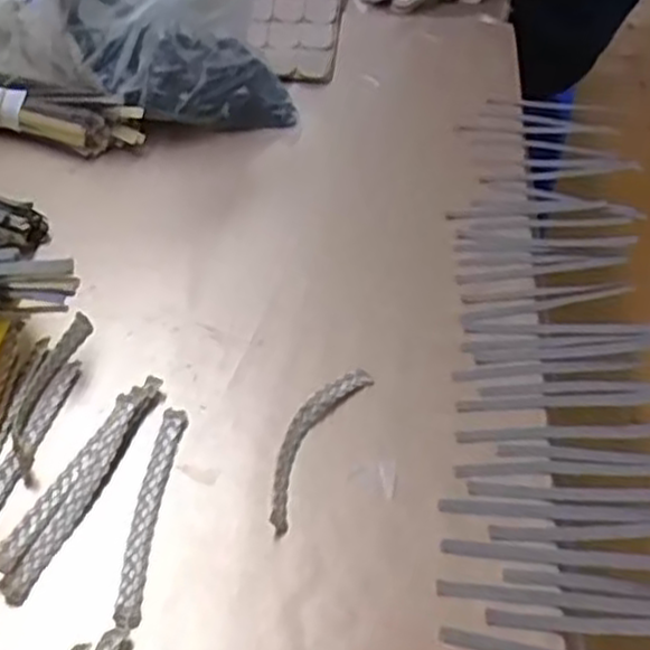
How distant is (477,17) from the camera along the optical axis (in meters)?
0.938

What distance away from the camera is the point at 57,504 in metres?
0.466

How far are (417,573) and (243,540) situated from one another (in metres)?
0.095

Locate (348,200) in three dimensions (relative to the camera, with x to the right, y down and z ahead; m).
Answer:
(0.019, -0.100, 0.682)

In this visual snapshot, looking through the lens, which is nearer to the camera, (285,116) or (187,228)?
(187,228)

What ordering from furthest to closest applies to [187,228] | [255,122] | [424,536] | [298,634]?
[255,122] → [187,228] → [424,536] → [298,634]

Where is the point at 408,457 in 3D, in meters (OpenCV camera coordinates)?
(0.050, 0.078, 0.514)

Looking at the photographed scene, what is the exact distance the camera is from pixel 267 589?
448 millimetres

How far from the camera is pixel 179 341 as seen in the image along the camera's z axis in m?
0.562

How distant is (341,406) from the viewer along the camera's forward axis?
53.1cm

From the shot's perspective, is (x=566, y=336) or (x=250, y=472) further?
(x=566, y=336)

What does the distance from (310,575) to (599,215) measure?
0.389m

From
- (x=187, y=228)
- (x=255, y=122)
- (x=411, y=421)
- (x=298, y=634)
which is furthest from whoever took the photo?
(x=255, y=122)

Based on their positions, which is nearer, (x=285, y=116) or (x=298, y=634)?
(x=298, y=634)

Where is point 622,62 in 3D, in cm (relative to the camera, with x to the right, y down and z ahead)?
(86.9, -77.2, 251.3)

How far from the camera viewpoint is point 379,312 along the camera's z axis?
1.987 ft

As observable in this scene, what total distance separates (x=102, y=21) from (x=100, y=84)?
0.052 m

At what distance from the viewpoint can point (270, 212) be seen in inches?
26.81

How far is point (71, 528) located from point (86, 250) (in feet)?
0.782

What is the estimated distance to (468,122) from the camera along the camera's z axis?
0.770 meters

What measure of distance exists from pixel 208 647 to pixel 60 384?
0.637ft

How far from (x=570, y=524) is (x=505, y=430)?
0.069 meters

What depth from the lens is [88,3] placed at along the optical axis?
0.687m
